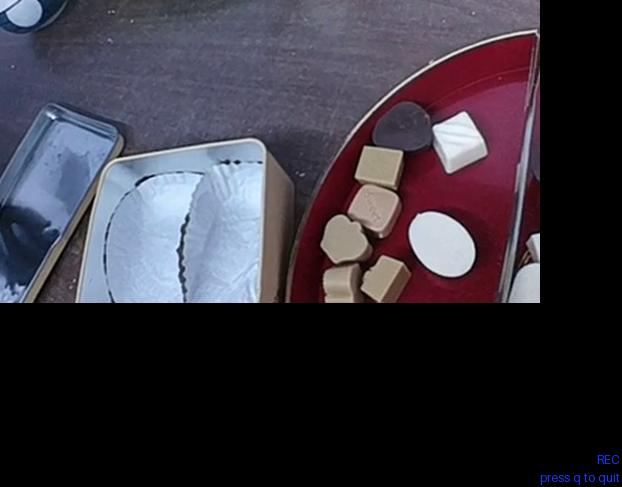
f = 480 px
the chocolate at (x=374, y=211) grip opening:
26 mm
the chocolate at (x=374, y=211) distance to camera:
258 mm
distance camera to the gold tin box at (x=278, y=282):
247 mm
